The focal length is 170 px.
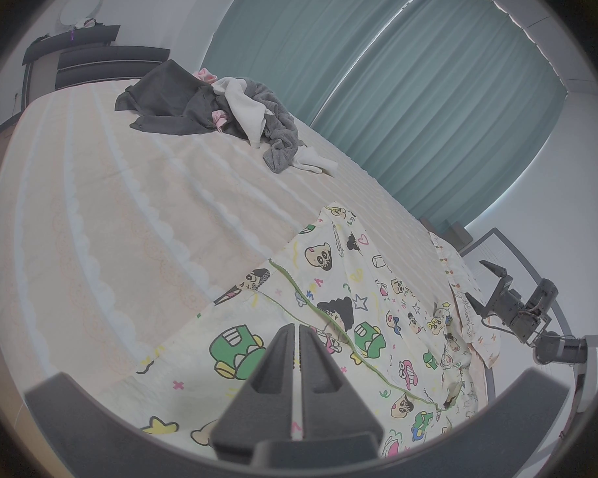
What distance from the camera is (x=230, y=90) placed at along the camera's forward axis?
0.989 ft

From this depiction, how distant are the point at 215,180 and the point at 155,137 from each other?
6.32 inches

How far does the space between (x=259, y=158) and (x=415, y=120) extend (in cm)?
138.1

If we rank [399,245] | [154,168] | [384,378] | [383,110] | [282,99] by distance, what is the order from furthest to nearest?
[282,99] > [383,110] > [399,245] > [154,168] > [384,378]

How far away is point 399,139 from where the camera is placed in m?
1.103

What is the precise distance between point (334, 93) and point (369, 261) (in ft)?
4.789

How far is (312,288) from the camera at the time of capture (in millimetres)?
193

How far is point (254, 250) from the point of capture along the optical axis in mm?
192

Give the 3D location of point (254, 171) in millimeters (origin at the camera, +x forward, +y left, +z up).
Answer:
(303, 85, 129)

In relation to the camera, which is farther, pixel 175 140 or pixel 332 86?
pixel 332 86

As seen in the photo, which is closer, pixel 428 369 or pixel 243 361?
pixel 243 361

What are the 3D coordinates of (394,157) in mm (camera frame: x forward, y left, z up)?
(1191, -775, 658)

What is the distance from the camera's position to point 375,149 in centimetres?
121.4

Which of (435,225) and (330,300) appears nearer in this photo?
(330,300)

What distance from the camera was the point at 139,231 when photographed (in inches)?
4.93

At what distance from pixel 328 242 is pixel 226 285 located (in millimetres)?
157

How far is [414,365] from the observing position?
19.9cm

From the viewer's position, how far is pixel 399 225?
0.662 m

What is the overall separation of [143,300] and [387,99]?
1.637 metres

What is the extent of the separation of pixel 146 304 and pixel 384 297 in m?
0.313

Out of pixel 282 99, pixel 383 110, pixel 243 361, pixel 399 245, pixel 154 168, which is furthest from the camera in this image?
pixel 282 99

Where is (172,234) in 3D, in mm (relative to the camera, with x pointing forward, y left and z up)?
(146, 127, 5)

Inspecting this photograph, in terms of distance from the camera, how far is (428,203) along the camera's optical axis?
1264 mm
